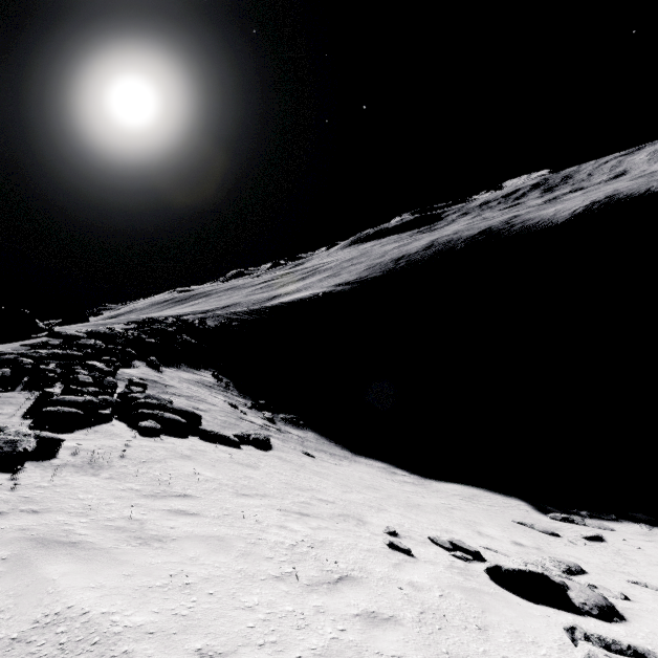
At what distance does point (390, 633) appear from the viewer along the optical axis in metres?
4.40

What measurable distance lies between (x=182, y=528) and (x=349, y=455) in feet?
51.3

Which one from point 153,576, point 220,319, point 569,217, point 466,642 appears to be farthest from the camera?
point 569,217

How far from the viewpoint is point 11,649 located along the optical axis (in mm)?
3025

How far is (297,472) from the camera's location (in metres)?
13.5

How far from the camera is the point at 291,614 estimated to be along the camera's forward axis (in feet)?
14.0

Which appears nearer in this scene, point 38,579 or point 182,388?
point 38,579

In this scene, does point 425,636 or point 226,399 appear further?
point 226,399

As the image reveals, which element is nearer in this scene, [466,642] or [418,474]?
[466,642]

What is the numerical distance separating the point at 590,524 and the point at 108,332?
31249 millimetres

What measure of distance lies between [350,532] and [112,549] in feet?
17.6

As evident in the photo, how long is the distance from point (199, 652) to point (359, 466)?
53.7 ft

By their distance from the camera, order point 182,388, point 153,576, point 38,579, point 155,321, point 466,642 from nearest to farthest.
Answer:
1. point 38,579
2. point 153,576
3. point 466,642
4. point 182,388
5. point 155,321

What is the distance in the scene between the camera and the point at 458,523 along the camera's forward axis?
1323cm

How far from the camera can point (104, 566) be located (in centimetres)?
431

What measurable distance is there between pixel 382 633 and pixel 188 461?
302 inches

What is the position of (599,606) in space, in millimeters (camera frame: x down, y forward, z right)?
(5853, 7049, 5694)

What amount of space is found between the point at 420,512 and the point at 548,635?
8072 millimetres

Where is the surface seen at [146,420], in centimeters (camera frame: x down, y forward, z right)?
(351, 1265, -696)

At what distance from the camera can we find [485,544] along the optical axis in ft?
36.8

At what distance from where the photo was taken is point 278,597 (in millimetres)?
4599

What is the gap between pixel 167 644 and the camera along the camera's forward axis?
3225 mm

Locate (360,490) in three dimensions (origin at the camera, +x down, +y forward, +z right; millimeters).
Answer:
(6864, 14091, 1332)
